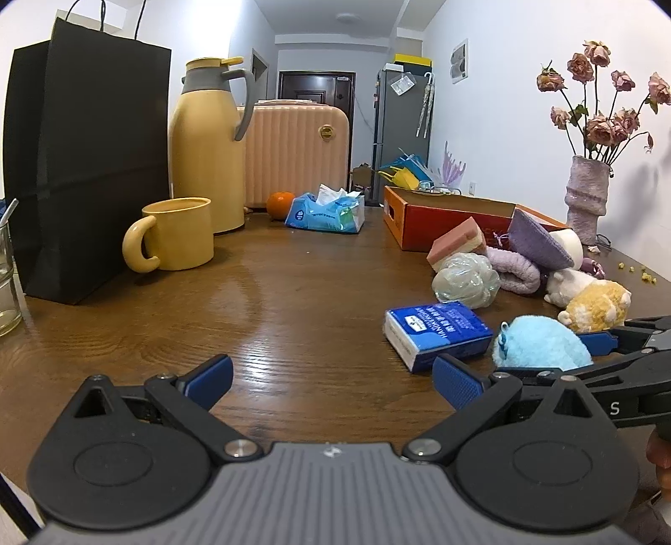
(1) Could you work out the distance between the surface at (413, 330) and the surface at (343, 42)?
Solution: Around 4.903 m
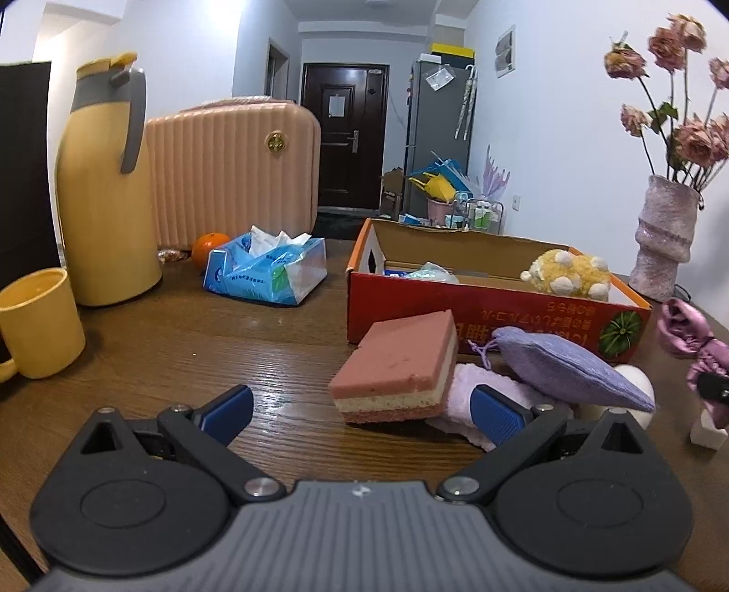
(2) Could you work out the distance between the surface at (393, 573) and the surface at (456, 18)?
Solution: Around 4.087 m
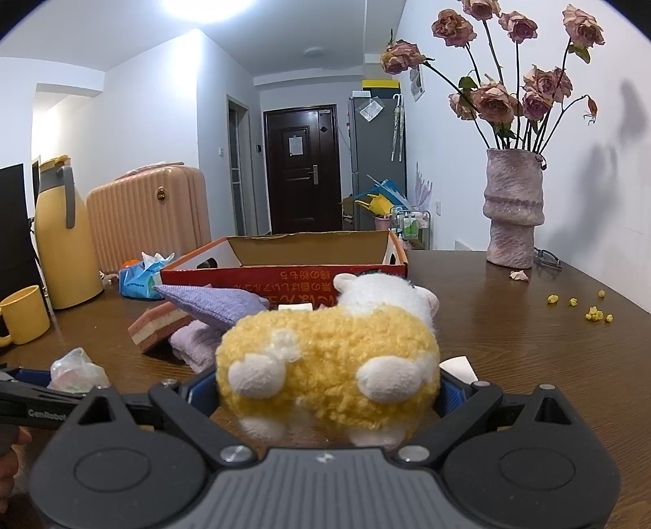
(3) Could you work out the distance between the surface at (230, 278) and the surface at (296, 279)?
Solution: Around 0.084 m
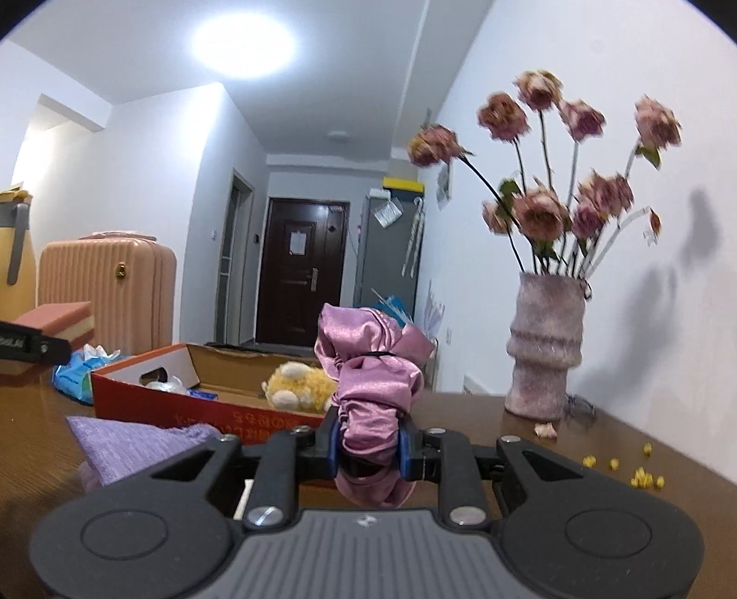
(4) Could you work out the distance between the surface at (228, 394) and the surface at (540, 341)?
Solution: Around 0.490 m
